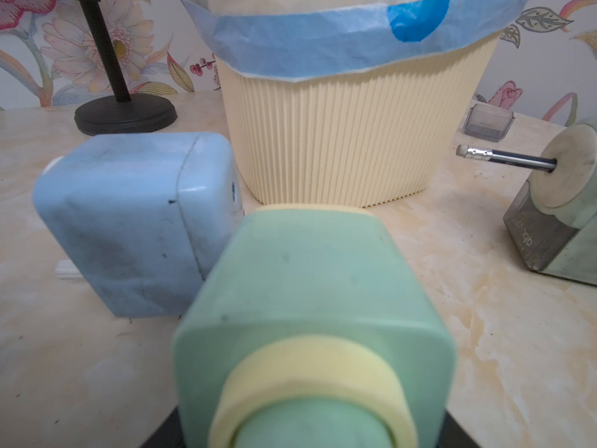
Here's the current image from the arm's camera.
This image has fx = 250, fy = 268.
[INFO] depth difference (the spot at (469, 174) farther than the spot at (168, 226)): 16.4 centimetres
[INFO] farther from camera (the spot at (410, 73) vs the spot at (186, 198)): The spot at (410, 73)
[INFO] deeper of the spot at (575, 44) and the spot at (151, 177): The spot at (575, 44)
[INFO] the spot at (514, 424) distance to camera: 10.6 centimetres
